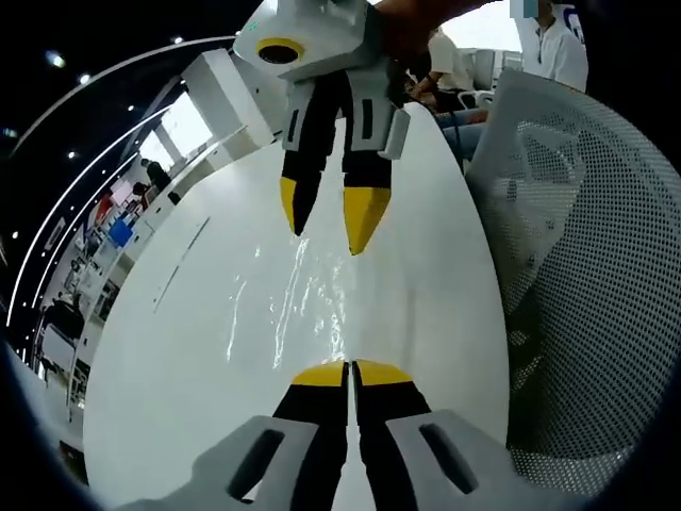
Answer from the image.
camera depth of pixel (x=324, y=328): 0.204 metres
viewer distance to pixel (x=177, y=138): 3.512 metres
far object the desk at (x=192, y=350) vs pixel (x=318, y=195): pixel (x=318, y=195)
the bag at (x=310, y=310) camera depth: 0.223 metres
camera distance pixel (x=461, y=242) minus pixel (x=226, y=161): -2.313 metres
